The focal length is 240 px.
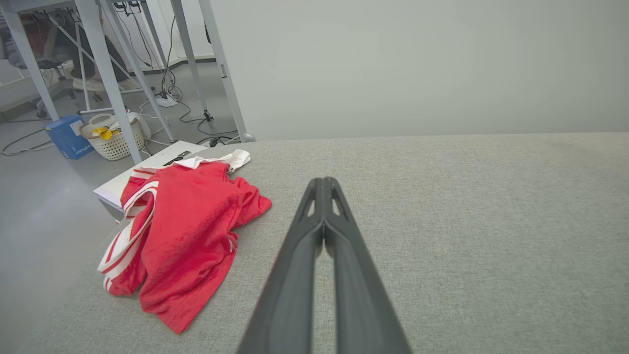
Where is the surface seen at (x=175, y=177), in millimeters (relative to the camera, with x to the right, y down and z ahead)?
(-162, 9, 276)

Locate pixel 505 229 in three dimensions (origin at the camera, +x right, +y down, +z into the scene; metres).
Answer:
(0.201, 0.063, 0.247)

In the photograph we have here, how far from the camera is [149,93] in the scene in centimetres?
106.1

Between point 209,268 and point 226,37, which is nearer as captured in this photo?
point 209,268

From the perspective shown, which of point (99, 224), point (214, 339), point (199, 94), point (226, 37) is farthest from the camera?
point (199, 94)

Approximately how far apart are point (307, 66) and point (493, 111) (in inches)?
18.10

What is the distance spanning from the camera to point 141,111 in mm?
1539

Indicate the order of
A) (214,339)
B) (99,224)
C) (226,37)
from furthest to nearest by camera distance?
(99,224)
(226,37)
(214,339)

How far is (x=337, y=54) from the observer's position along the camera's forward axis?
55.0cm

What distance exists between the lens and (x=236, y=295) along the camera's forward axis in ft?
0.720

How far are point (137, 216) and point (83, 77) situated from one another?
201.7 cm

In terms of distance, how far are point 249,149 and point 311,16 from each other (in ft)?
1.057

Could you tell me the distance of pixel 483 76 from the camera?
1.727 feet

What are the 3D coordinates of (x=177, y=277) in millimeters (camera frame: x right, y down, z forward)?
(-121, 95, 208)

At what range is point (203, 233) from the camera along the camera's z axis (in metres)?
0.223

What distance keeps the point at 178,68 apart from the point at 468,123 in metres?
2.682

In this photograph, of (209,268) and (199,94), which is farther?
(199,94)

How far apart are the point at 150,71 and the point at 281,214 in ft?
8.461

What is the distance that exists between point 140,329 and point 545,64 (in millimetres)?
802

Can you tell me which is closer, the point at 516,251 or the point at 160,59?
the point at 516,251

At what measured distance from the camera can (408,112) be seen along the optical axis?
604 millimetres

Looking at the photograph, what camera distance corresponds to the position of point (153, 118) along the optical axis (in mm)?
1409

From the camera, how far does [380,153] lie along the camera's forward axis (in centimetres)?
38.5
